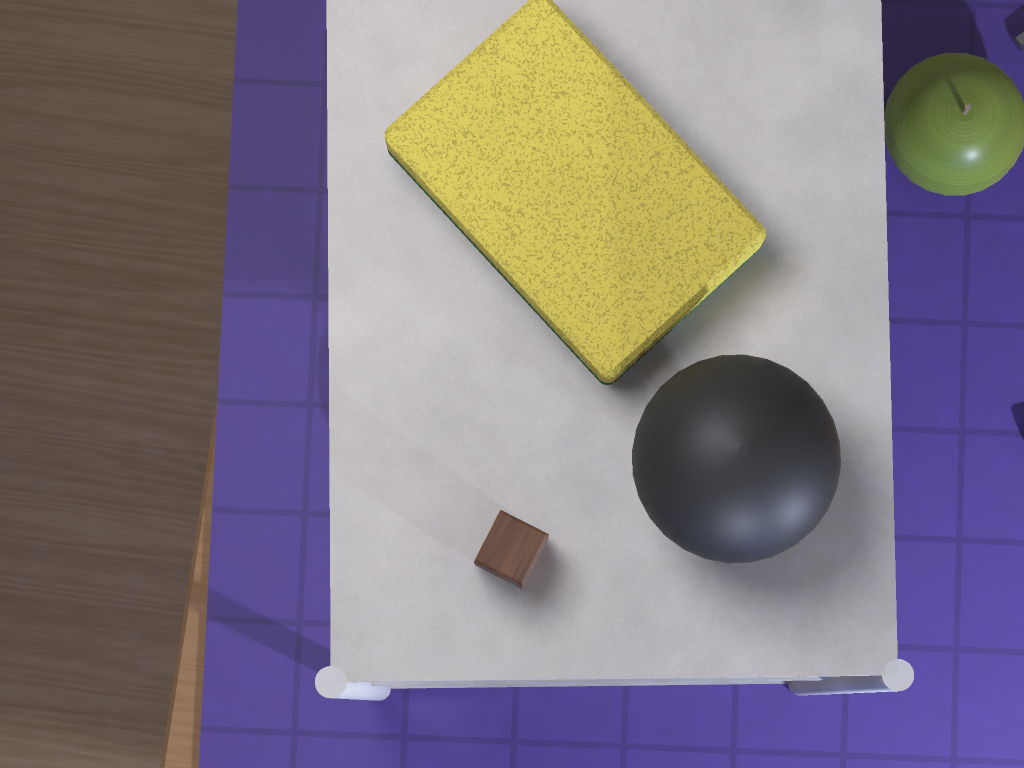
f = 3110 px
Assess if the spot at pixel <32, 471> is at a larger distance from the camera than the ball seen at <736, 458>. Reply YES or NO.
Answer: YES
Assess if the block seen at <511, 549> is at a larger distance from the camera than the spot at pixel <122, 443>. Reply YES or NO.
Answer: NO
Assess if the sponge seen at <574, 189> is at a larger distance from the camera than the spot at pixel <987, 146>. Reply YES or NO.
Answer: NO
